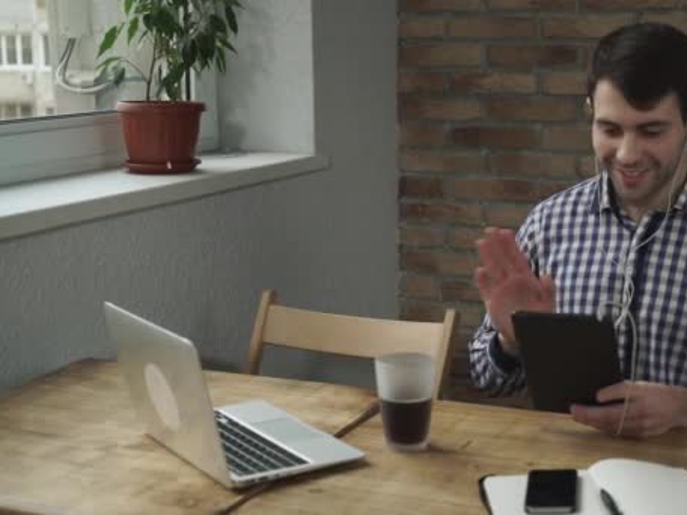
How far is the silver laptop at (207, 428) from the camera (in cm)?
145.0
